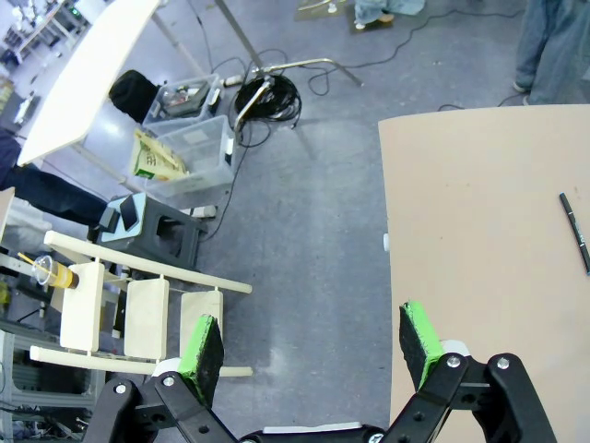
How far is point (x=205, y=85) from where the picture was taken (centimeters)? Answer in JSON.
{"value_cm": 199}

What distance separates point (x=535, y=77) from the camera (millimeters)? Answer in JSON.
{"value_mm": 1150}

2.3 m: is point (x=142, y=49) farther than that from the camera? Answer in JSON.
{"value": true}

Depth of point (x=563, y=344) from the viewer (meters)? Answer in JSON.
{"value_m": 0.33}

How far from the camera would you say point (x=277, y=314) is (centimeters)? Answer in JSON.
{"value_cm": 142}

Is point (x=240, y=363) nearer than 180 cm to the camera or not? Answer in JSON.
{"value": true}

